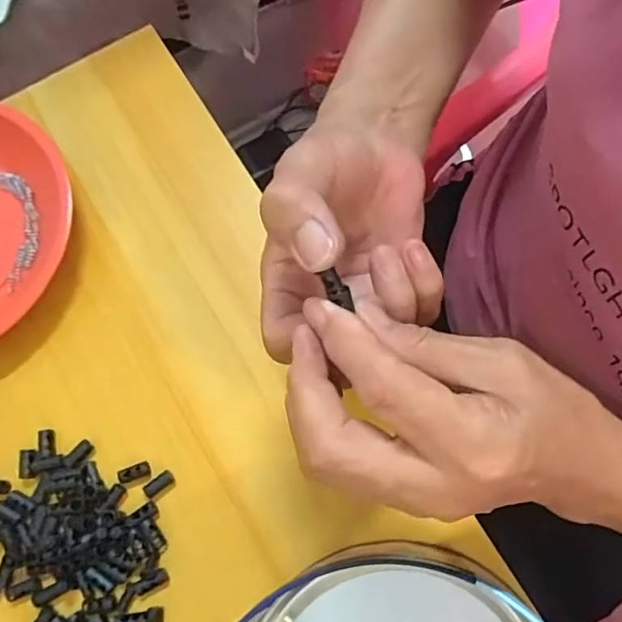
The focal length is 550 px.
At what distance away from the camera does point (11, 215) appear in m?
0.42

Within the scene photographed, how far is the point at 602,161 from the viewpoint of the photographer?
21.1 centimetres

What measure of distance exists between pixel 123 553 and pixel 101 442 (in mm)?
70

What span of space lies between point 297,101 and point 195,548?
0.64 metres

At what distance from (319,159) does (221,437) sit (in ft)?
0.64

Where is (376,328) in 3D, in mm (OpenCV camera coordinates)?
(26, 8, 204)

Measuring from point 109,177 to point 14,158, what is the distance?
6.8cm

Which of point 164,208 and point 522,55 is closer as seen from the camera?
point 164,208

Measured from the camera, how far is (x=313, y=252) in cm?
19.9

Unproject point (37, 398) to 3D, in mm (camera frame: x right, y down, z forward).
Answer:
(-173, 60, 366)

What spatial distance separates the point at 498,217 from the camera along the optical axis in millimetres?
367

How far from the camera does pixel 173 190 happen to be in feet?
1.37

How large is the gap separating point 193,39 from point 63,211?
348 mm

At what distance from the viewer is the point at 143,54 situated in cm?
45.4

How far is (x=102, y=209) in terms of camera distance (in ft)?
1.36

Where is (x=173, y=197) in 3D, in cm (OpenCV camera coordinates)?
(-9.6, -7.8, 41.7)

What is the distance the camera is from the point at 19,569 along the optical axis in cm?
33.3

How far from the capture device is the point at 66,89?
17.46 inches

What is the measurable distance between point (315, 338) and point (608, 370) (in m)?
0.15
